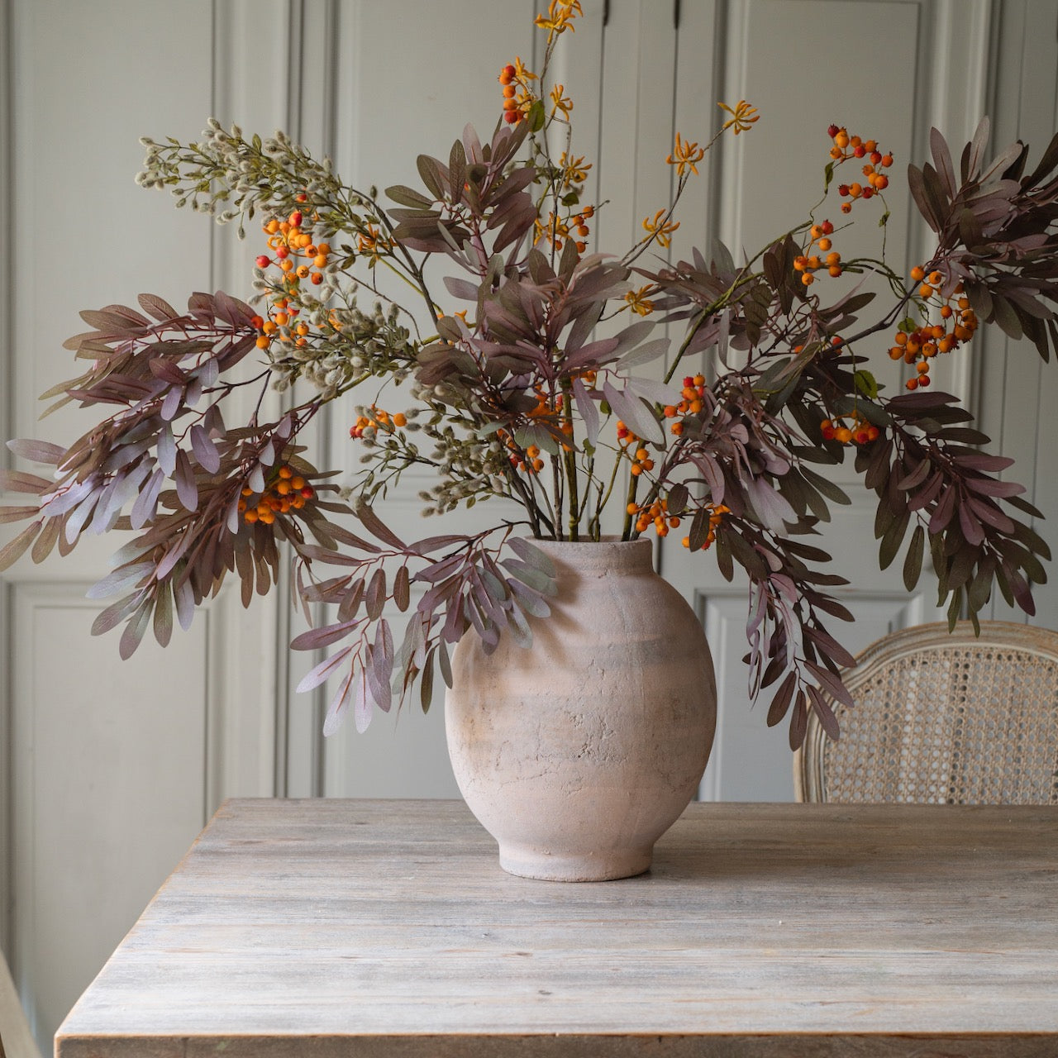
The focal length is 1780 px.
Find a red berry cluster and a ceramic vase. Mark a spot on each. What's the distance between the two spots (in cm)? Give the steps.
Red berry cluster: pixel (869, 169), depth ≈ 157.9 cm
Ceramic vase: pixel (585, 721), depth ≈ 167.0 cm
Offset in the image plane ≈ 55.7 cm
Depth offset = 167.0 - 157.9 = 9.1 cm
Distance = sqrt(offset in the image plane^2 + depth offset^2) = sqrt(55.7^2 + 9.1^2) = 56.4 cm
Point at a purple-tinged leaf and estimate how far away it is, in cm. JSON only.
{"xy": [380, 668], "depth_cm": 164.2}
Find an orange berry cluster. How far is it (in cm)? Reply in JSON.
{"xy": [934, 333], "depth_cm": 163.2}
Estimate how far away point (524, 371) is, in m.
1.601
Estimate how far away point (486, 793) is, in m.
1.713
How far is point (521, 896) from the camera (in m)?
1.716
